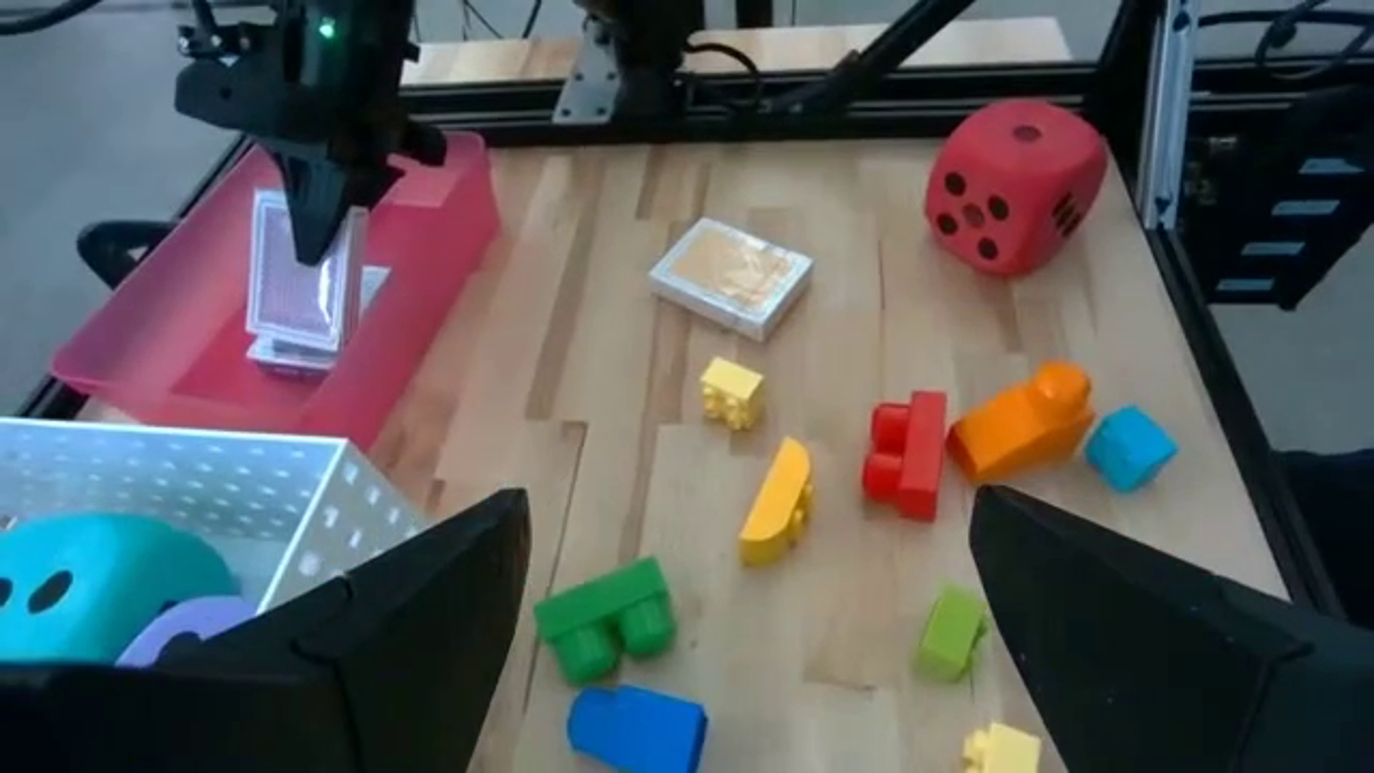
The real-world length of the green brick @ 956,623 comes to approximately 4.2 centimeters.
